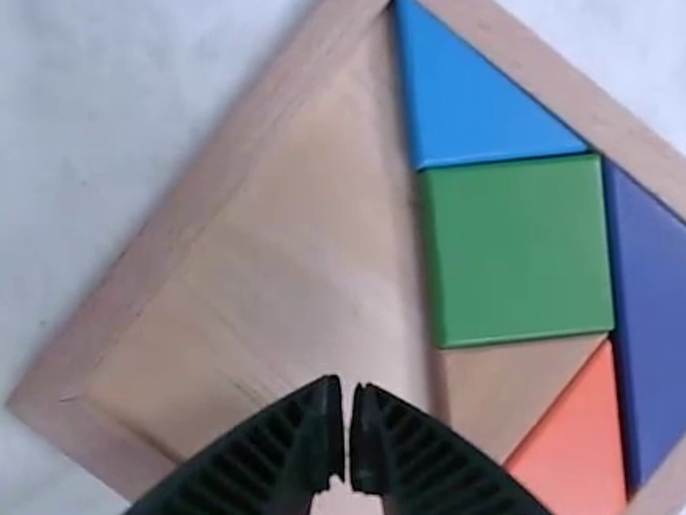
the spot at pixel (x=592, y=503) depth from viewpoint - 5 in
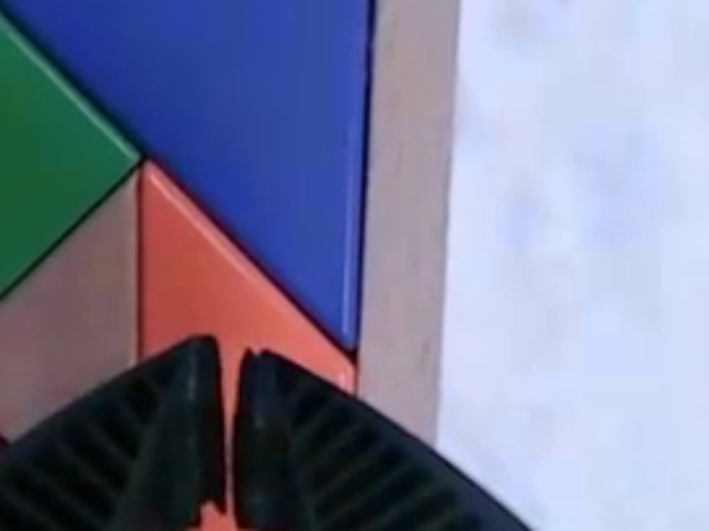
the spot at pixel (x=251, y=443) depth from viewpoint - 5 in
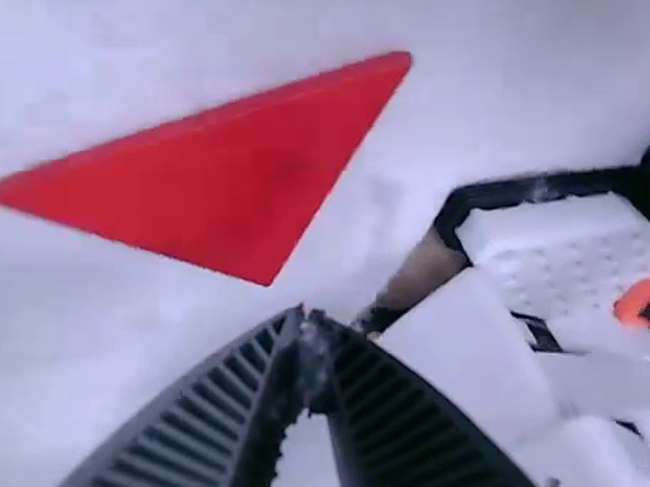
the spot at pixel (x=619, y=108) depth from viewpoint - 7 in
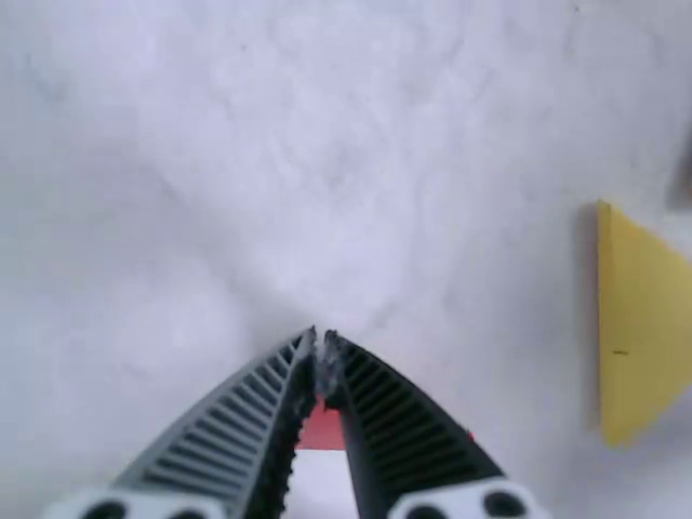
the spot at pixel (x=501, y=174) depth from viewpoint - 6 in
